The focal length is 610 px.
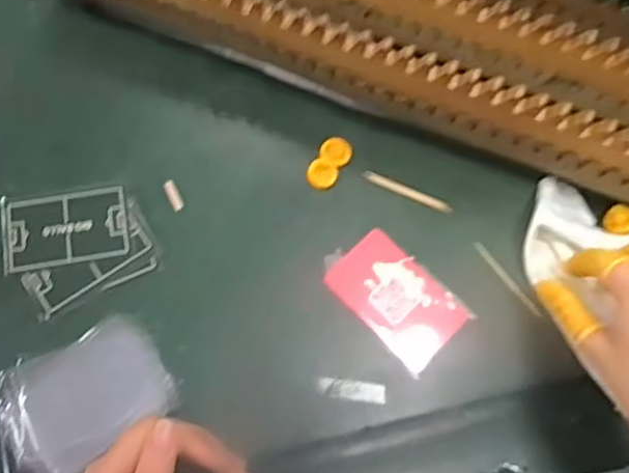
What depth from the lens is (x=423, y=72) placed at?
0.394m

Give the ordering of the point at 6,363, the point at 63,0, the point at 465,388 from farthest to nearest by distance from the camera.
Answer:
the point at 63,0 → the point at 465,388 → the point at 6,363

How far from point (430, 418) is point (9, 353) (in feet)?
0.900

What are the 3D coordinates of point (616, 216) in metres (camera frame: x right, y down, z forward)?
(0.202, -0.014, 0.440)

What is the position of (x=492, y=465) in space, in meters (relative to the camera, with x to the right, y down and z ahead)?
(0.112, 0.146, 0.405)

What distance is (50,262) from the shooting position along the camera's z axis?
1.290ft

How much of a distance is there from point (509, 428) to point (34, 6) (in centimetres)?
45.9

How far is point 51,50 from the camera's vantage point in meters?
0.449

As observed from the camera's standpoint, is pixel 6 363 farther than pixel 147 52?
No

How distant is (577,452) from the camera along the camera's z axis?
1.354 ft

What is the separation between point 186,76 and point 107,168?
3.96 inches

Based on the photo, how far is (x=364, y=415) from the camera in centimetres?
39.7

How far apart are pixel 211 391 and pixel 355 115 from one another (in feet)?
0.747

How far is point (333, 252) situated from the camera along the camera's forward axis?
1.386 ft

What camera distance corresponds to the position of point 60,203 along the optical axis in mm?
405

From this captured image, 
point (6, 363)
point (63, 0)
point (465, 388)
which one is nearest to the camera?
point (6, 363)

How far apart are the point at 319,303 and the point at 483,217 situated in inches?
5.12

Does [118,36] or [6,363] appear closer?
[6,363]

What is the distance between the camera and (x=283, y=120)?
0.455 m

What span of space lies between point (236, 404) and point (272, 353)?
3.9 cm

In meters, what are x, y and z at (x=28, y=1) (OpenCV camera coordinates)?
(-0.223, -0.184, 0.455)

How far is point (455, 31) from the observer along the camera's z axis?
0.426 meters
